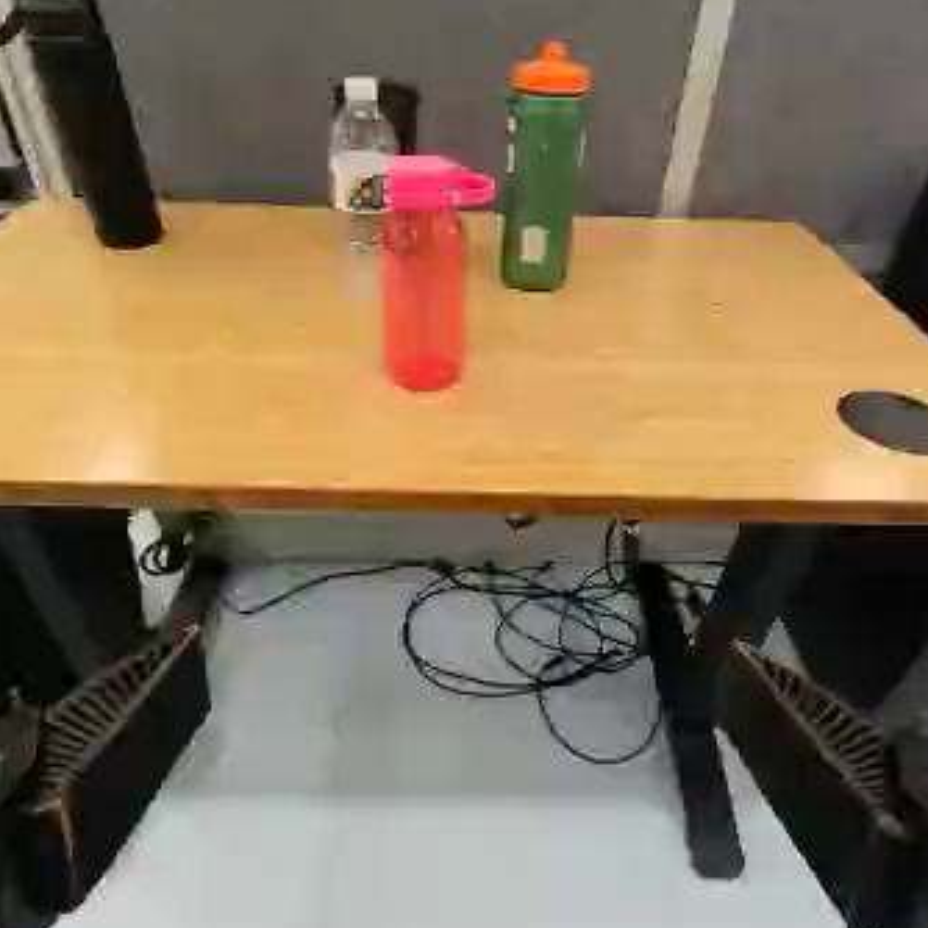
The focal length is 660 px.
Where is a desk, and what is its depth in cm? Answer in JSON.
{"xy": [220, 409], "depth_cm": 52.9}
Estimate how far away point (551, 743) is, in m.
1.03
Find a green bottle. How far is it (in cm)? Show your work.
Location: (545, 190)
Endpoints: (508, 162), (579, 171)
Size in pixels = √((579 − 508)² + (171 − 162)²) = 72 px
Real size ≈ 7.0 cm
Depth = focal length × real size / size in pixels = 660 × 7.0 / 72 = 64.2 cm
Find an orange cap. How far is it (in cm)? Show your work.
Location: (551, 68)
Endpoints: (518, 66), (585, 70)
Size in pixels = √((585 − 518)² + (70 − 66)²) = 67 px
Real size ≈ 6.0 cm
Depth = focal length × real size / size in pixels = 660 × 6.0 / 67 = 59.1 cm
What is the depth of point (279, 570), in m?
1.29
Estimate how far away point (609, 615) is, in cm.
123.1
